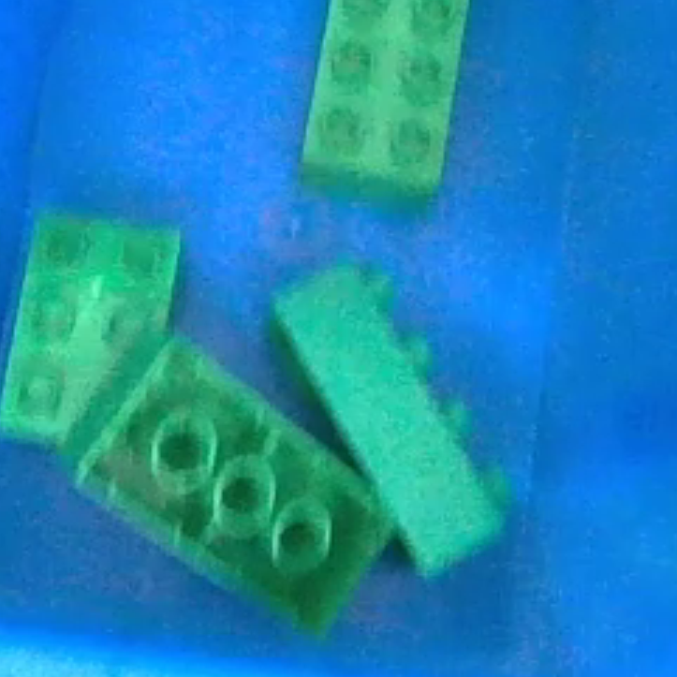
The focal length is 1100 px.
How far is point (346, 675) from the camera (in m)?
0.193
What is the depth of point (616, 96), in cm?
23.3
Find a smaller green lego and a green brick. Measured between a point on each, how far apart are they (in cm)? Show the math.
Smaller green lego: at (96, 293), depth: about 23.2 cm
Green brick: at (389, 63), depth: about 24.4 cm
Gap in the image plane: about 8.2 cm
Depth gap = 24.4 - 23.2 = 1.2 cm
Straight-line distance = sqrt(gap in the image plane^2 + depth gap^2) = sqrt(8.2^2 + 1.2^2) = 8.3 cm
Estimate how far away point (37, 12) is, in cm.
24.1
